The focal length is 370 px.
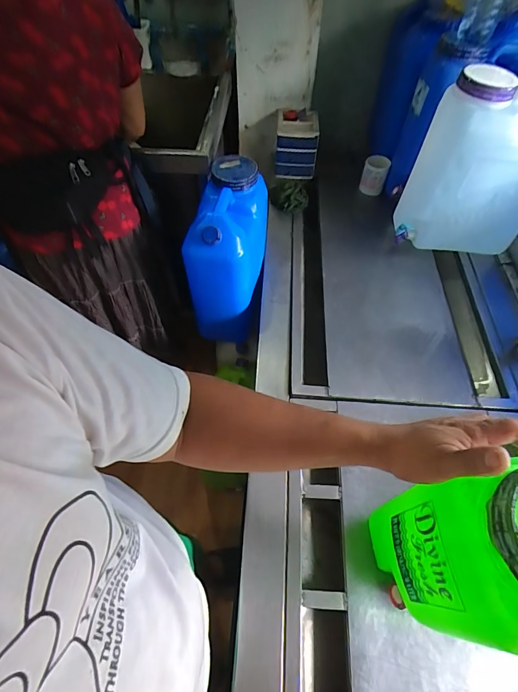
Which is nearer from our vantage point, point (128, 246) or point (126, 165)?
point (126, 165)

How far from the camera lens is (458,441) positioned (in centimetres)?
32.4

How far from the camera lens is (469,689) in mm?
549

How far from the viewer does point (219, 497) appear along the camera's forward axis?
4.125ft

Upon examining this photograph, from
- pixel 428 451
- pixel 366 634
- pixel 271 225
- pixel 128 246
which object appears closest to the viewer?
pixel 428 451

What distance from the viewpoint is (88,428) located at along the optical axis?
0.862ft

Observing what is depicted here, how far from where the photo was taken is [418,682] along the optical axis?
0.557 meters

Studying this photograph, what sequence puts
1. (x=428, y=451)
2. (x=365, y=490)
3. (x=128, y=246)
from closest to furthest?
(x=428, y=451), (x=365, y=490), (x=128, y=246)

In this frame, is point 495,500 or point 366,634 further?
point 366,634

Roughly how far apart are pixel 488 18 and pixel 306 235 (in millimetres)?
619

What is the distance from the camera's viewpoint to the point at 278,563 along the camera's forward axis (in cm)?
68.4

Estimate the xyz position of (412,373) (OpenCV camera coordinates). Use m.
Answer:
(0.365, 0.066, 0.868)

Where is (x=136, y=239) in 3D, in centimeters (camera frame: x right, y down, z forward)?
(-32.2, -28.1, 96.5)

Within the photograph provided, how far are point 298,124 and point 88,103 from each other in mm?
607

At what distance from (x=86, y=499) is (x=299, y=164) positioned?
1.228 m

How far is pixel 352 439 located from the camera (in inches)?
13.97

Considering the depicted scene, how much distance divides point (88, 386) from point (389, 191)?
1.153 metres

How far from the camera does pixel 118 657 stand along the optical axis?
270mm

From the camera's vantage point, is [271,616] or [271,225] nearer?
[271,616]

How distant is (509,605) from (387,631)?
36.8 centimetres

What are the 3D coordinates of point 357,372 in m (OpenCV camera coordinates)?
(0.242, 0.064, 0.897)

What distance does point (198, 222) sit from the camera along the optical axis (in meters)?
0.825

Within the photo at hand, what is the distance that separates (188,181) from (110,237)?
0.911 ft
